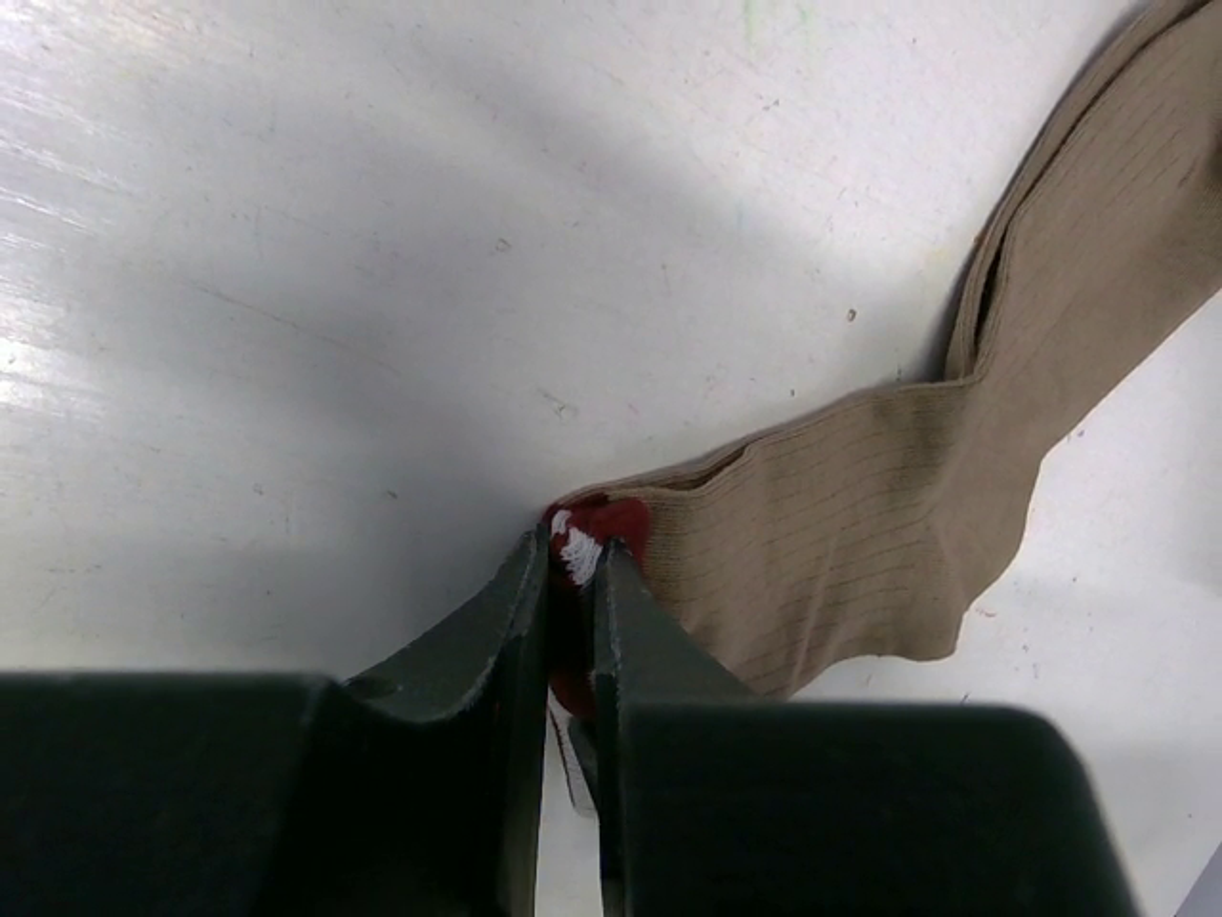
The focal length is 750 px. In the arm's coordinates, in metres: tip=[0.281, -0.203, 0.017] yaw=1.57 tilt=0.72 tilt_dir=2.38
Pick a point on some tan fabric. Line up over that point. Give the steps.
Tan fabric: pixel (837, 535)
Going straight down, the gripper lands at: (557, 533)
Offset right in the image ≈ 0.078 m
Offset up in the image ≈ -0.017 m
Image right, in the arm's axes = (cos(yaw), sin(yaw)) = (cos(1.57), sin(1.57)) = (0.001, 1.000)
Image up, in the arm's axes = (-sin(yaw), cos(yaw)) = (-1.000, 0.001)
Move = offset right × image right + offset up × image up = 0.078 × (0.001, 1.000) + (-0.017) × (-1.000, 0.001) = (0.017, 0.078) m
Goal = tip + move = (0.281, -0.203) + (0.017, 0.078) = (0.298, -0.125) m
Length of the move = √(0.017² + 0.078²) = 0.080 m
Lined up before moving (within 0.02 m)? 0.080 ≥ 0.02, so no
